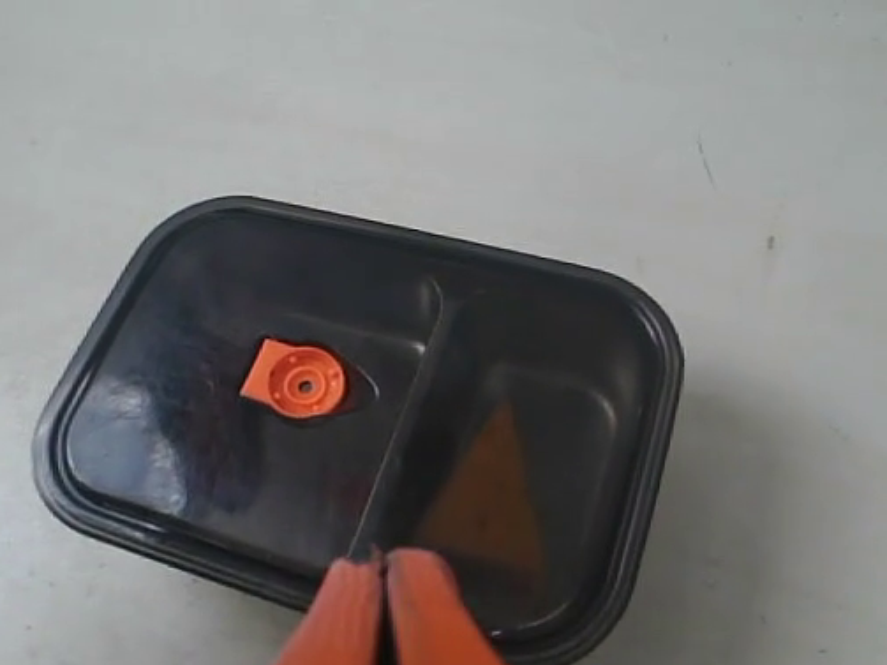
Longest side of the lid — how long?
8.8 in
Quick one: depth of the lid?
12.7 in
